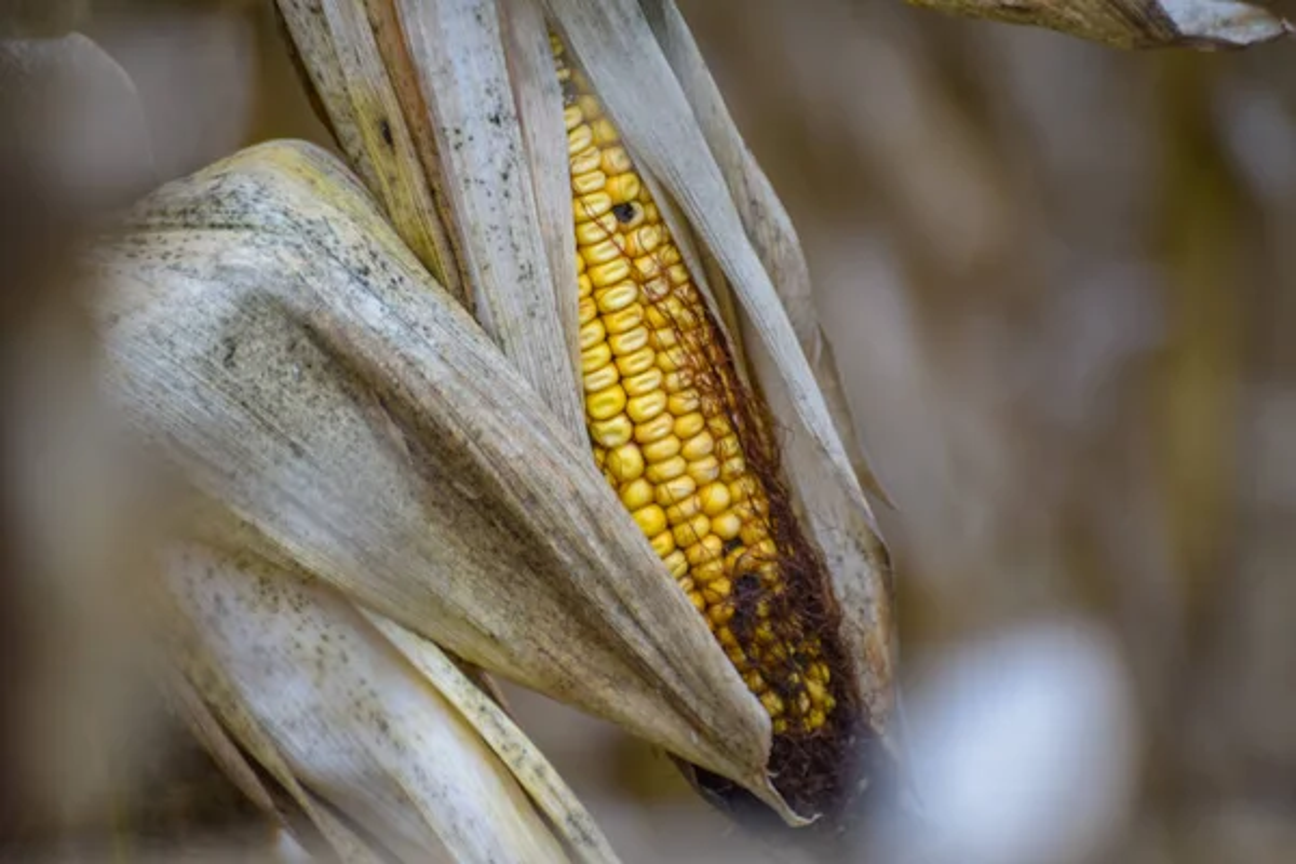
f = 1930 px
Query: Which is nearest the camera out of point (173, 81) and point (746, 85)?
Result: Point (173, 81)
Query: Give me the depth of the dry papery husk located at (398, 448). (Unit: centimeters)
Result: 38.8 cm
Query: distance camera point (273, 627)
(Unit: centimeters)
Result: 39.6 cm
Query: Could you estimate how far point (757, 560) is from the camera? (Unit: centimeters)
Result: 41.7 cm
